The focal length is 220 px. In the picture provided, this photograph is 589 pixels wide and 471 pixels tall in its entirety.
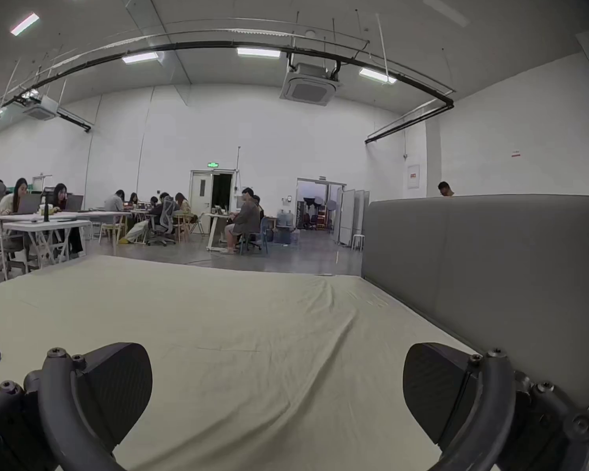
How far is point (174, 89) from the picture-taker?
6028 mm

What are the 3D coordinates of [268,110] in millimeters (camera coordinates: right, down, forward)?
(-808, -4251, 6813)

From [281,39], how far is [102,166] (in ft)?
23.52

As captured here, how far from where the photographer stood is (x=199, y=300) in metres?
0.84

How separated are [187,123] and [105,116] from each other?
11.886ft

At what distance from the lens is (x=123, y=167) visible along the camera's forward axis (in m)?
6.00

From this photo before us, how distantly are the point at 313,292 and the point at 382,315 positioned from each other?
38.2 centimetres

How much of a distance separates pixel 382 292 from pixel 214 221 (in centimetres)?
379.7

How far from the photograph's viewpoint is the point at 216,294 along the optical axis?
3.087ft

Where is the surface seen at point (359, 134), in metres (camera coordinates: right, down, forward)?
(2.426, -3.686, 7.537)

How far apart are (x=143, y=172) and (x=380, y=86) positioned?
8395mm

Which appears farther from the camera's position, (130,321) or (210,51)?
(210,51)

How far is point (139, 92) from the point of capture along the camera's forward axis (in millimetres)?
5722

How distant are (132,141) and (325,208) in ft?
24.47

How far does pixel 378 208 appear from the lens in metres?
1.29

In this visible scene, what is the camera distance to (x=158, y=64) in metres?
4.66

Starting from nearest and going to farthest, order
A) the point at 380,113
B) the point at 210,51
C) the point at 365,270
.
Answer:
the point at 365,270, the point at 210,51, the point at 380,113

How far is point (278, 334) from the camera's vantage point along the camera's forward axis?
0.67 m

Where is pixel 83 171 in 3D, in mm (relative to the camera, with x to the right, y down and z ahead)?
(-7806, -2451, 5575)

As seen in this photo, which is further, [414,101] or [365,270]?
[414,101]

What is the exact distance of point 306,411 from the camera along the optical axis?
14.08 inches

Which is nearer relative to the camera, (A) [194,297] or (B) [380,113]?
(A) [194,297]

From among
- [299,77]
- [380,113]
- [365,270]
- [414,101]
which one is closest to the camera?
[365,270]
